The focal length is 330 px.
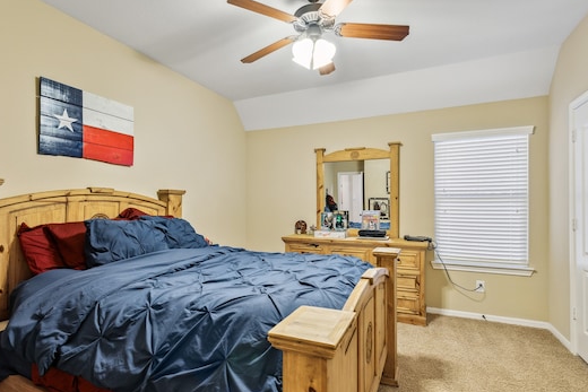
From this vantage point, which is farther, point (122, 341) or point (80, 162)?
point (80, 162)

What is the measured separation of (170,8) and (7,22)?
104 cm

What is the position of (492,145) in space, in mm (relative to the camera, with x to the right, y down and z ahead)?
(2118, -541, 3638)

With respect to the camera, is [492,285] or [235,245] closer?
[492,285]

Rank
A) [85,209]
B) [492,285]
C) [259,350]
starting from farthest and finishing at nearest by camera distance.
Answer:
[492,285] → [85,209] → [259,350]

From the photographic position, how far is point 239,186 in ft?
15.3

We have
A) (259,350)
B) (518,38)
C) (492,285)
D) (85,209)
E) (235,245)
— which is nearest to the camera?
(259,350)

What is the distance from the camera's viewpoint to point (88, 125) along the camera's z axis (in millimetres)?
2591

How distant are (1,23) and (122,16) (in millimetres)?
758

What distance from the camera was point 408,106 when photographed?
391 cm

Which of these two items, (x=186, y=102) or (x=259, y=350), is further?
(x=186, y=102)

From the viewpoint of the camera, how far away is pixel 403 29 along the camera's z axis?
2.13 meters

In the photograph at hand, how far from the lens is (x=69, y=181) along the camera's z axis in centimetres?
246

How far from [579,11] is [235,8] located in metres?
2.54

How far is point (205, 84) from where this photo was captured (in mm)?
3867

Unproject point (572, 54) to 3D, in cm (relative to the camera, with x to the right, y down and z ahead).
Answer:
(232, -117, 288)

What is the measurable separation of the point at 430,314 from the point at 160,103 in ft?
12.1

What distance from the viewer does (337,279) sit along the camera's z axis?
1.81 metres

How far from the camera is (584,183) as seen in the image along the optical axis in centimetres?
265

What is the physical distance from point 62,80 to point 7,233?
1177mm

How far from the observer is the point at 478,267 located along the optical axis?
3621 millimetres

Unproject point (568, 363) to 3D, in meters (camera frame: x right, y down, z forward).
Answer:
(2.10, 1.29, 2.60)

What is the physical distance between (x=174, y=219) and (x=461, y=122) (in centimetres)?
320
